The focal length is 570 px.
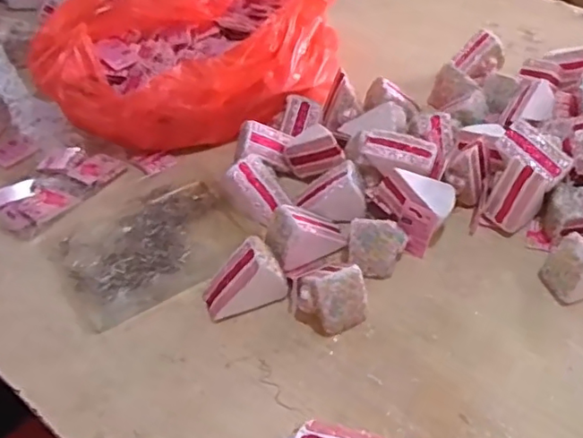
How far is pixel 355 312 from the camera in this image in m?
0.61

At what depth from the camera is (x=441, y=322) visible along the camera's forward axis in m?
0.61

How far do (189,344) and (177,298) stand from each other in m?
0.07

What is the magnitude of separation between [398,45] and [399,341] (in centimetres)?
73.2

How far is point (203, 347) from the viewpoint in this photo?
61.5 centimetres

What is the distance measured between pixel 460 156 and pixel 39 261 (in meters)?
0.52

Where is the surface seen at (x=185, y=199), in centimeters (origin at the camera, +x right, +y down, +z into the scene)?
(-13.3, -2.4, 78.0)

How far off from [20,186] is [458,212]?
1.937 ft

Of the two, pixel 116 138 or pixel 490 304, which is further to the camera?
pixel 116 138

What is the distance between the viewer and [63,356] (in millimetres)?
614

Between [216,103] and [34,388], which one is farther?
[216,103]

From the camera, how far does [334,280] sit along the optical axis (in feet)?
1.90

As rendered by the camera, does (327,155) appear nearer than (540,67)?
Yes

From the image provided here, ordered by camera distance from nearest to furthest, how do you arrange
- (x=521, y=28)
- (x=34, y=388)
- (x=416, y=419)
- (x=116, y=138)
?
(x=416, y=419) < (x=34, y=388) < (x=116, y=138) < (x=521, y=28)

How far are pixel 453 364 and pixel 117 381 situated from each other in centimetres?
33.7

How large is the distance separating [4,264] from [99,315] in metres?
0.16

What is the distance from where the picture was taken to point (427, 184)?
663mm

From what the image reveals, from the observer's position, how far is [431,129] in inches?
30.14

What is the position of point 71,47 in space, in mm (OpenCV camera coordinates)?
(-300, -237, 861)

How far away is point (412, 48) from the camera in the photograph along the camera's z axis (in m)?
1.13

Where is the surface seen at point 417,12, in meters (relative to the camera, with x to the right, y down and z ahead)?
(0.277, -0.440, 1.220)

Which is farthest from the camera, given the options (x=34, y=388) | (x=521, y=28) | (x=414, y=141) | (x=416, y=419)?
(x=521, y=28)

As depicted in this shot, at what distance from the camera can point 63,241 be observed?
73.3 centimetres
